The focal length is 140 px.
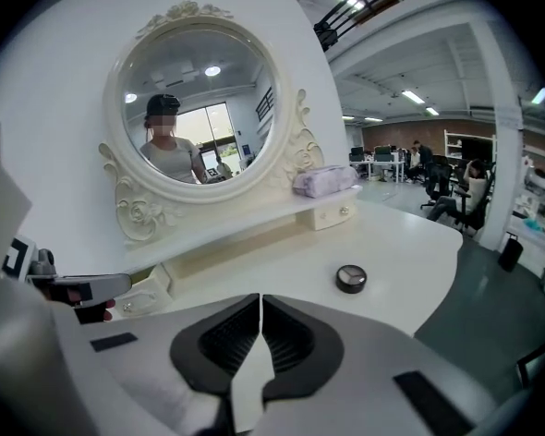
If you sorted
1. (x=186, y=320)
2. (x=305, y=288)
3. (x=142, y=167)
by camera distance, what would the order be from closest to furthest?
1. (x=186, y=320)
2. (x=305, y=288)
3. (x=142, y=167)

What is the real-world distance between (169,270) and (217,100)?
597.1 cm

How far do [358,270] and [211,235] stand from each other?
28.5 centimetres

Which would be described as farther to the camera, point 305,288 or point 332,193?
point 332,193

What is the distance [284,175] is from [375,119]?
6.514 metres

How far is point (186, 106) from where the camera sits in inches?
143.51

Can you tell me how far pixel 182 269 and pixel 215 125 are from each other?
5.451 m

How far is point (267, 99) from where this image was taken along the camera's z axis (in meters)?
4.368

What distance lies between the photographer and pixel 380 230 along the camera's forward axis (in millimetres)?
309

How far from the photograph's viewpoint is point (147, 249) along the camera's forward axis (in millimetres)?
284

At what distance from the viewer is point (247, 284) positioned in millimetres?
248

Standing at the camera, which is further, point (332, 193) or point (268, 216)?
point (332, 193)

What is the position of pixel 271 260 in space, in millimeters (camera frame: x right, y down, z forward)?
(-3, 96, 303)

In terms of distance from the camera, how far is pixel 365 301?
16.7 cm

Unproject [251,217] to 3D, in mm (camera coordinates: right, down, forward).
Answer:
(-49, -1, 328)

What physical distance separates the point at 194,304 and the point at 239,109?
601.1cm

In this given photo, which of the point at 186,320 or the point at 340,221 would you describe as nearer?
the point at 186,320

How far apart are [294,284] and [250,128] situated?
5.760m

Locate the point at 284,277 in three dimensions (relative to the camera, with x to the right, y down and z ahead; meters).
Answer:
(0.024, 0.112, 0.249)

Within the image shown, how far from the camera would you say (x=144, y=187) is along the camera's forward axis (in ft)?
0.898

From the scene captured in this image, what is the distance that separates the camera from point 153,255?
24.2 centimetres

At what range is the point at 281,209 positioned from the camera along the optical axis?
1.110 ft

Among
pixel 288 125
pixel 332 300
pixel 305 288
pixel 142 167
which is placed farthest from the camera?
pixel 288 125
